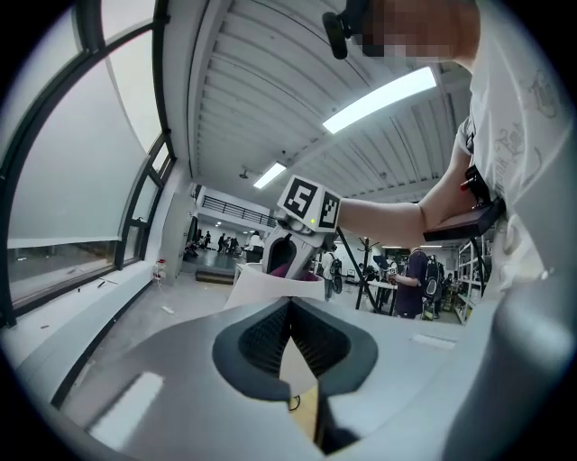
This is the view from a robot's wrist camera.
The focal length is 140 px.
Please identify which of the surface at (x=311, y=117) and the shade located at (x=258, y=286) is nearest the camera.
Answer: The shade located at (x=258, y=286), it seems.
